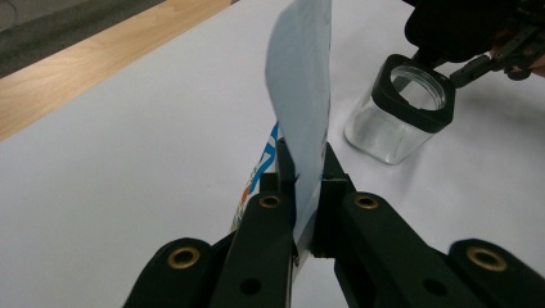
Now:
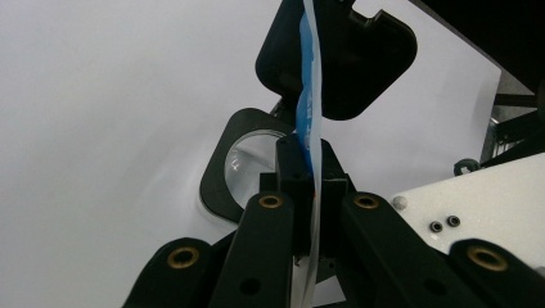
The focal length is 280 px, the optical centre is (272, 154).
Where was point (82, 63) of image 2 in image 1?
[262, 51]
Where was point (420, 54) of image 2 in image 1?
hidden
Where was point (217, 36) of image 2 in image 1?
[342, 46]
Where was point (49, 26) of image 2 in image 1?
[243, 32]
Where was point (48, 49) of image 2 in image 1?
[243, 43]
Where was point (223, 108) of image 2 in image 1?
[352, 85]
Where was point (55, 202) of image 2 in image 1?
[253, 122]
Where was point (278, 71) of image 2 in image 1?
[421, 27]
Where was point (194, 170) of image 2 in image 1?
[338, 118]
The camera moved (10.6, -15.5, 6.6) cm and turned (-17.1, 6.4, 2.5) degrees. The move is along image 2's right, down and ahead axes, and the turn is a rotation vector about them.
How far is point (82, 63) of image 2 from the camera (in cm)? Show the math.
Same point in image 1: (262, 51)
Lens distortion: small
Corrected for the turn = (262, 51) rotated by (17.1, -6.4, -2.5) degrees = (218, -60)
Parallax in x = 218 - 82 = 136 px
Pixels from centre = 218 - 272 = -54 px
Depth = (focal length * move right - pixels from centre * move ahead) / parallax = (280 * 10.6 - (-54) * 6.6) / 136 = (2968 - (-356.4)) / 136 = 3324.4 / 136 = 24.4 cm
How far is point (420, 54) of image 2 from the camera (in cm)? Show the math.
Same point in image 1: hidden, so can't triangulate
Depth ≈ 36.5 cm
